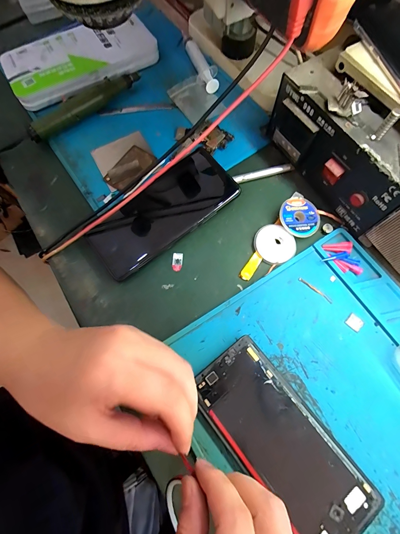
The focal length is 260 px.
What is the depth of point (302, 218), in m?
0.283
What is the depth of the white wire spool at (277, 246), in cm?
28.0
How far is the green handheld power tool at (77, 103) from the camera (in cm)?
33.8
